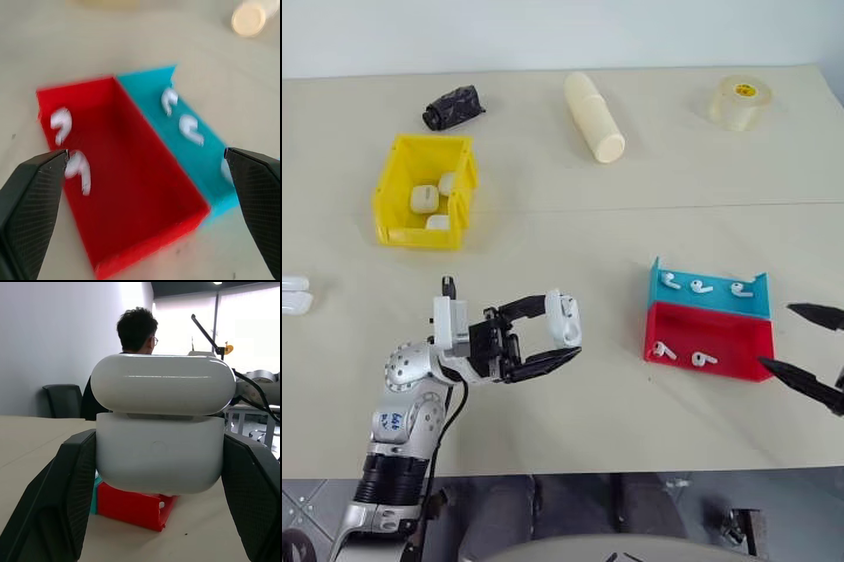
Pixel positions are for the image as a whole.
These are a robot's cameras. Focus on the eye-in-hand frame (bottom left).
From the camera, how far is the seated person at (133, 347) in millimetres? Estimated at 977 mm.
Would you say the spot at (133, 476) sits under 190 mm away from the camera? Yes
How far is the spot at (120, 324) from where the picture was taken in millimetres? The depth is 974 mm.
Which one is more in the foreground, the spot at (147, 546) or the spot at (143, 341)? the spot at (147, 546)
Compared with the spot at (50, 470), is the spot at (155, 500) closer to the camera? No
How far does the spot at (111, 508) lie from the point of view of this shot in millimetres? It's roughly 240 mm from the lens.
Estimate the real-world distance between the seated person at (133, 347) and the spot at (155, 500). Use millimetres. The distance is about 859 mm.
